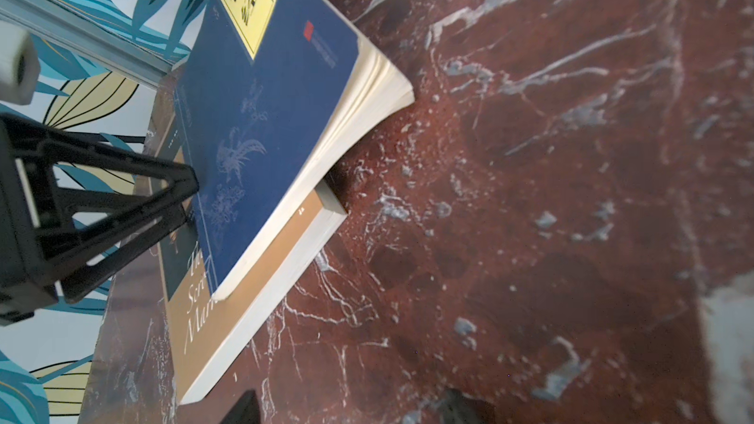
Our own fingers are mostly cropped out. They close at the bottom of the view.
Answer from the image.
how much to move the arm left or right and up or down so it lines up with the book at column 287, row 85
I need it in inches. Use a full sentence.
Getting the TCP in line with the book at column 287, row 85 takes 1.1 inches left and 3.0 inches up.
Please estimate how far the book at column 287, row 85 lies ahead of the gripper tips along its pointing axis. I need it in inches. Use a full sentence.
The along-axis distance from the fingertips to the book at column 287, row 85 works out to 3.4 inches.
